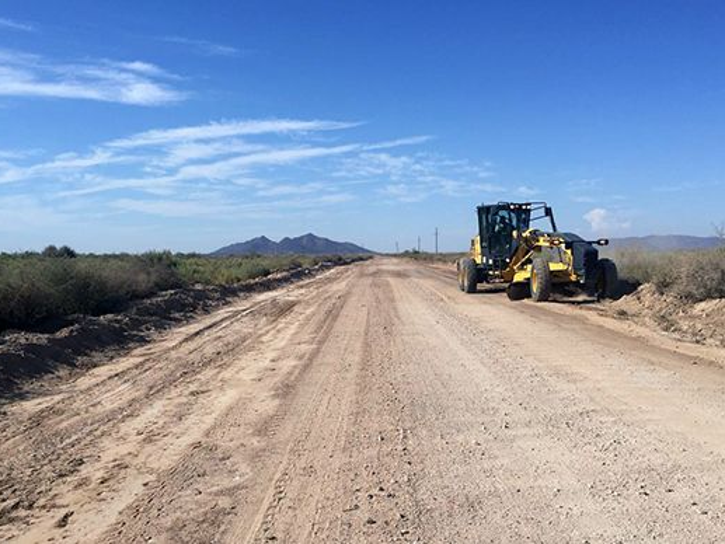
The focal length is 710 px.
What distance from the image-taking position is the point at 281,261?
243 ft

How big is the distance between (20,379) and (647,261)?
19185mm

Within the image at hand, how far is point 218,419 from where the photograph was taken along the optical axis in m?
8.10

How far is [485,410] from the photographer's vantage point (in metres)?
8.14

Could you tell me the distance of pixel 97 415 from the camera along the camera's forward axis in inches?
338

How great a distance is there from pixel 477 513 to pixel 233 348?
30.3 ft

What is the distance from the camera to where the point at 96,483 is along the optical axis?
19.9 feet

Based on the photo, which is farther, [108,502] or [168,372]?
[168,372]

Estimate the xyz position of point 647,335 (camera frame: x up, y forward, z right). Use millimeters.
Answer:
(-1240, 13826, 5527)

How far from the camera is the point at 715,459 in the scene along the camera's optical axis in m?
6.10

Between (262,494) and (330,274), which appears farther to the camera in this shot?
(330,274)

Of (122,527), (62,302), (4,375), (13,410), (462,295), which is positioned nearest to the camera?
(122,527)

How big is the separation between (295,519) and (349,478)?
91 cm

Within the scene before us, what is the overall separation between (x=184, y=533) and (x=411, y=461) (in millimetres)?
2181

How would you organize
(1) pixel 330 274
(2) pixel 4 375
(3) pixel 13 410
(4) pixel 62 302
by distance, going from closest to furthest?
(3) pixel 13 410 → (2) pixel 4 375 → (4) pixel 62 302 → (1) pixel 330 274

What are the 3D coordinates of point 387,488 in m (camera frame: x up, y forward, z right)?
(-1.73, 5.68, 0.20)

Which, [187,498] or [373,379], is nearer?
[187,498]

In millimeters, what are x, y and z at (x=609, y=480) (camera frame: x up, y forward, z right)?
(-1662, 5682, 1969)

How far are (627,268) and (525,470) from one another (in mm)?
19973

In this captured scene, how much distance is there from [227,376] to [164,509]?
5378 mm

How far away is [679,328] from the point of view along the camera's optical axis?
47.2 feet

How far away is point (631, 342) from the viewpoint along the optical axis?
1295cm

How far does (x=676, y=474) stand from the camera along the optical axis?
5.74 m
